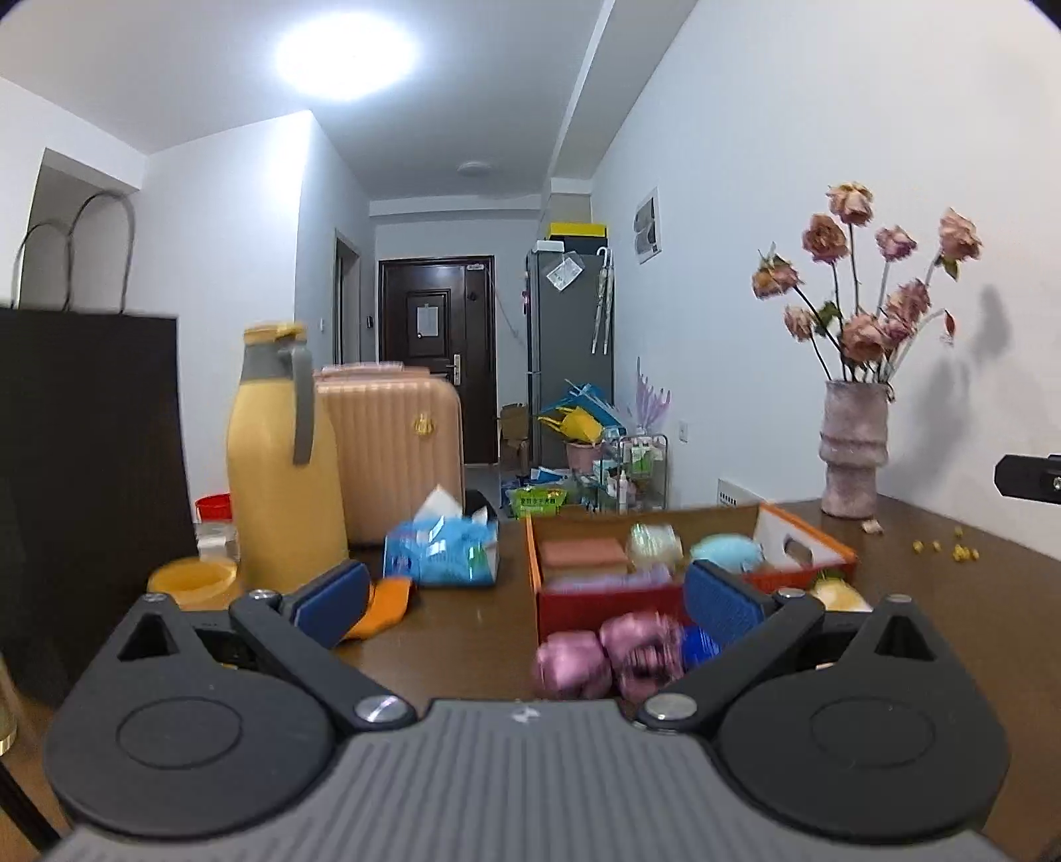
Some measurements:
In comparison with the yellow cup, is the blue tissue pack positioned left or right in the photo?
=> right
To reach the pale ball, does the blue tissue pack need to go left or right, judging by the image?
=> right
The spot occupied by the orange cardboard box located at 600,606 is where the blue tissue pack located at 440,550 needs to end up; what move in the camera's left/right, up/down and forward/back directions gets it there?
=> right by 16.3 cm, down by 1.6 cm and back by 15.5 cm
